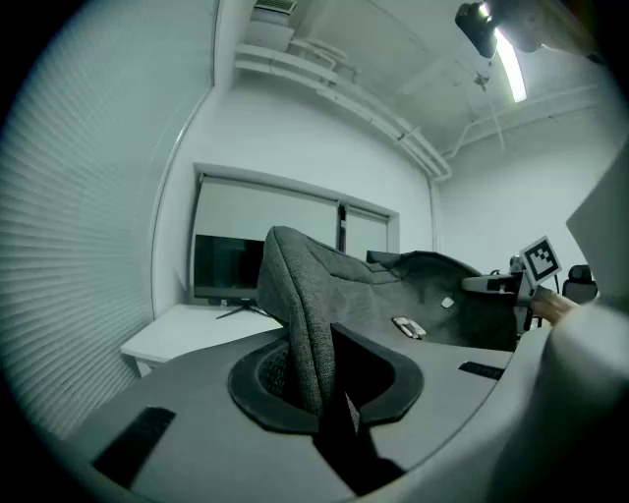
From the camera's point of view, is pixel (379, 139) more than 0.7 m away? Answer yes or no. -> yes
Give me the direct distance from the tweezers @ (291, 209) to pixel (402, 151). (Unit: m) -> not in this picture
